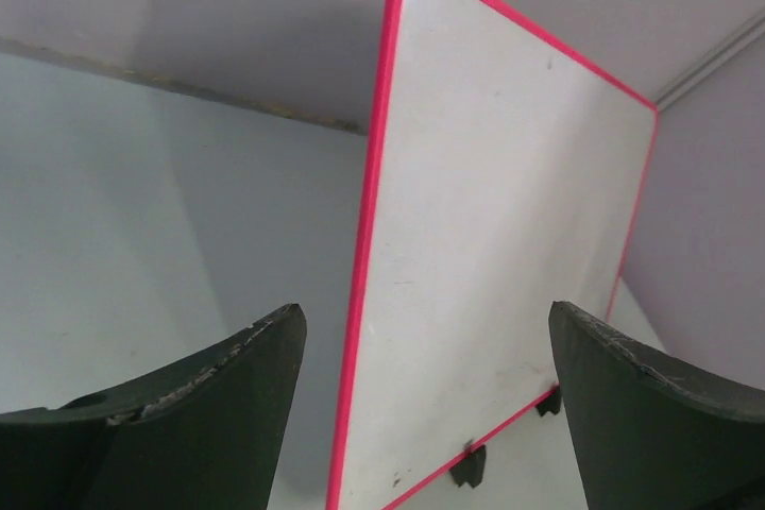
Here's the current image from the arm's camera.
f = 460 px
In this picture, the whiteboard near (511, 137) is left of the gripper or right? Right, no doubt.
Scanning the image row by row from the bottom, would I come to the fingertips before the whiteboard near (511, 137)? Yes.
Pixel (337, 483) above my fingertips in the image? No.
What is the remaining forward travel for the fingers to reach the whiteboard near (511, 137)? 0.15 metres more.
